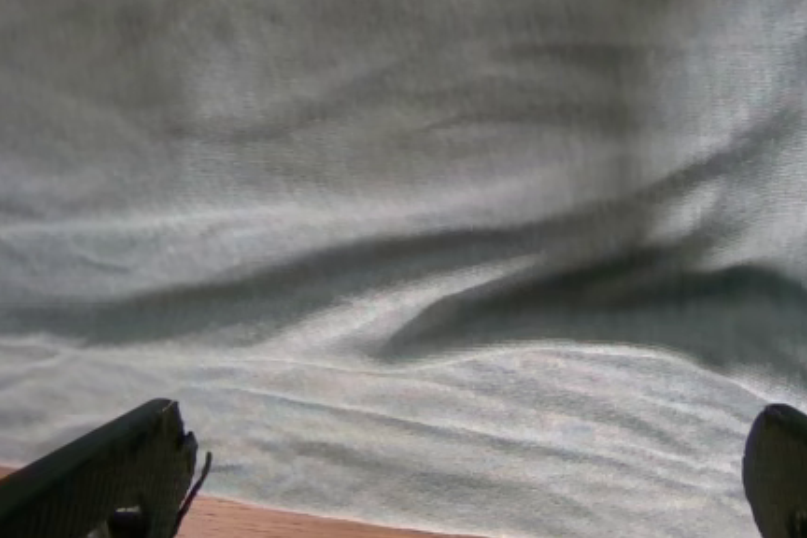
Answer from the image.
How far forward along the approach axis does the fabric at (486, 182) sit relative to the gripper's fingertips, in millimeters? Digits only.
56
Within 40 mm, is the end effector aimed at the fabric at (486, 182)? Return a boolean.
True
